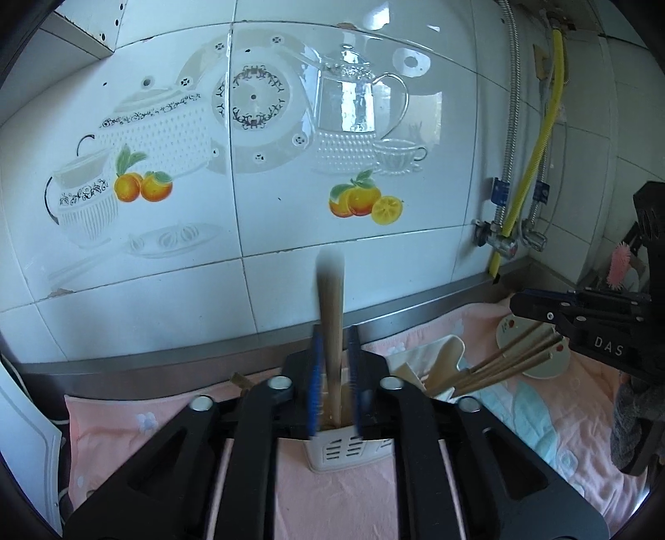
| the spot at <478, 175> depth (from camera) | 334 millimeters |
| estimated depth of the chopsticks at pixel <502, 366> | 204 millimeters |
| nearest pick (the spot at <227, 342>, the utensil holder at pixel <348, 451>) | The utensil holder at pixel <348, 451> |
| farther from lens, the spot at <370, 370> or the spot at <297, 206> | The spot at <297, 206> |
